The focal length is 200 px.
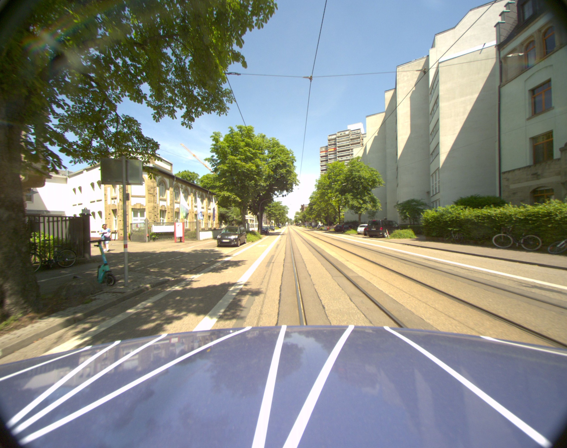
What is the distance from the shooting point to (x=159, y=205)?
22.9 meters

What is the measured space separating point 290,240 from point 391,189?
2614cm

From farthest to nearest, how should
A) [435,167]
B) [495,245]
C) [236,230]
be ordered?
1. [435,167]
2. [236,230]
3. [495,245]

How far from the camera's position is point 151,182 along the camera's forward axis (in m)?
8.14

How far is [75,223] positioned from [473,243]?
21.1 meters

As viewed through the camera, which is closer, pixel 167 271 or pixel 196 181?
pixel 167 271

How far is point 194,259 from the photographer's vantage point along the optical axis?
34.6 feet

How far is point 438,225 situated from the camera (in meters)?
14.8

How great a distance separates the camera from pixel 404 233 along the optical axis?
19725mm

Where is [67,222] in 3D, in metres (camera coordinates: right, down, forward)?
(-8.72, -0.16, 8.01)

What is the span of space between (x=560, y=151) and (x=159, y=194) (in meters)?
32.1

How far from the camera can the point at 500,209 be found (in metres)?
10.5

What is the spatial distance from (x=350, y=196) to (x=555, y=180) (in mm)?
18943

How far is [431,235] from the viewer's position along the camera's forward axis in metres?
15.7

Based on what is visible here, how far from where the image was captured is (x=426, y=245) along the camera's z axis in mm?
13356

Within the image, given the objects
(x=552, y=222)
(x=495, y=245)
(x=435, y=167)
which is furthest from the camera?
(x=435, y=167)

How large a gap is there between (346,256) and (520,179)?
16.2 metres

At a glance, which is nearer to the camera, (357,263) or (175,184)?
(357,263)

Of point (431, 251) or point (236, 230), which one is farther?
point (236, 230)

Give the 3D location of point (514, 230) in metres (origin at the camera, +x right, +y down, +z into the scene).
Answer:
(11.64, 0.21, 10.10)

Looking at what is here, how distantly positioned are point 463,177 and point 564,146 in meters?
11.7

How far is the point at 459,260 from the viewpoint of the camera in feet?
27.6

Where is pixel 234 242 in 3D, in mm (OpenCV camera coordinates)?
(-3817, 1250, 15158)
